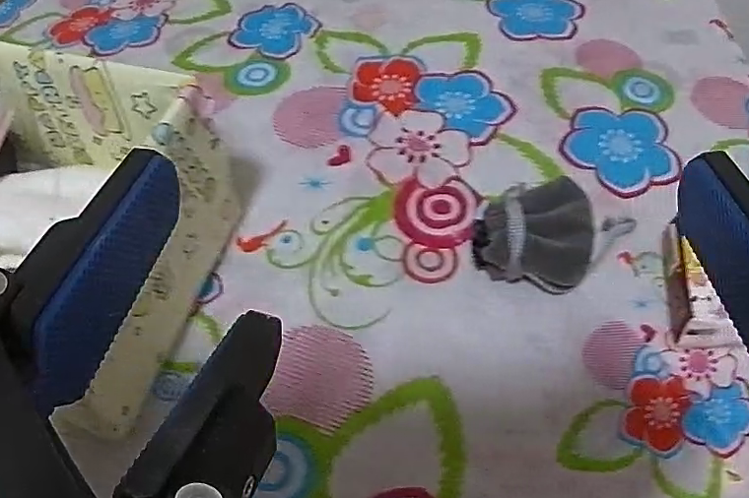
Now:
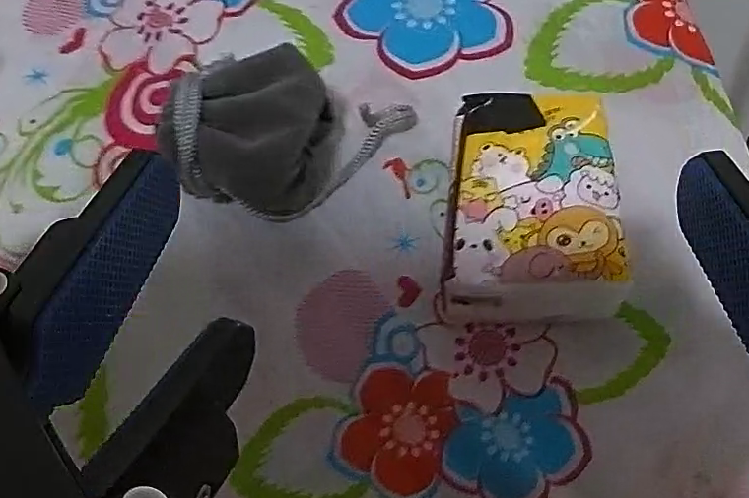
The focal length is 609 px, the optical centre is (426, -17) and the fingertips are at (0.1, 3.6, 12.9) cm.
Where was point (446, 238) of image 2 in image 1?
[674, 298]
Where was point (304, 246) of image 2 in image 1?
[578, 309]
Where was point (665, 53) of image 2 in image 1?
out of view
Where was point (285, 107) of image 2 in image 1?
[581, 221]
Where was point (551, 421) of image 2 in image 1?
[738, 401]
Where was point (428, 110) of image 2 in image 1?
[639, 220]
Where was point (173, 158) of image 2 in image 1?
[504, 255]
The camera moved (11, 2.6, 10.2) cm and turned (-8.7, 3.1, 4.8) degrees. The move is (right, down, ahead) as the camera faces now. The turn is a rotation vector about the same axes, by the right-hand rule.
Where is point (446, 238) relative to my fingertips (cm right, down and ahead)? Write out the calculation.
In image 1: (674, 298)
Lens distortion: too large to triangulate
Depth ≈ 16.4 cm
Right of the camera ≈ 0.6 cm
Down from the camera ≈ 7.3 cm
Offset = (right, down, depth) - fingertips = (0.6, 7.3, 16.4) - (0.1, 3.6, 12.9) = (0.5, 3.7, 3.5) cm
Is that point where the fingertips would close? no
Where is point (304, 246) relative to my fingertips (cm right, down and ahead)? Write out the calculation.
In image 1: (578, 309)
Lens distortion: too large to triangulate
Depth ≈ 18.1 cm
Right of the camera ≈ -4.0 cm
Down from the camera ≈ 8.5 cm
Offset = (right, down, depth) - fingertips = (-4.0, 8.5, 18.1) - (0.1, 3.6, 12.9) = (-4.1, 4.9, 5.2) cm
Is that point where the fingertips would close? no
